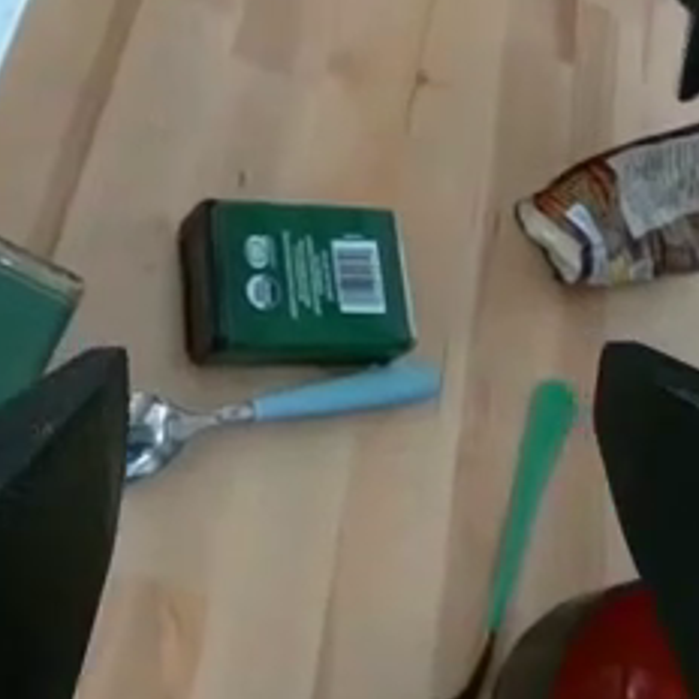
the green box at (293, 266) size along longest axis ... 3 inches
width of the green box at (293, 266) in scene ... 2 inches
